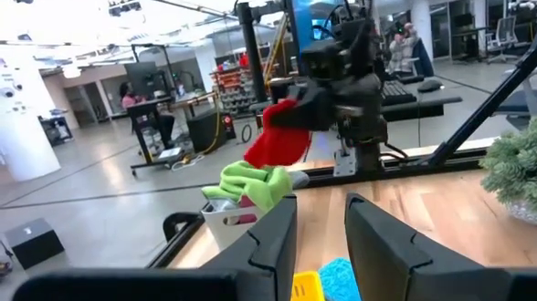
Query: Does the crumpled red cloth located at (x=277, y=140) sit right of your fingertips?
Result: nope
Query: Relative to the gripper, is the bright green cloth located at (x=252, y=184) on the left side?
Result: yep
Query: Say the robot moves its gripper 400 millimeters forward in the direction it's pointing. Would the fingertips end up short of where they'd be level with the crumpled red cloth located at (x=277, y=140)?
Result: nope
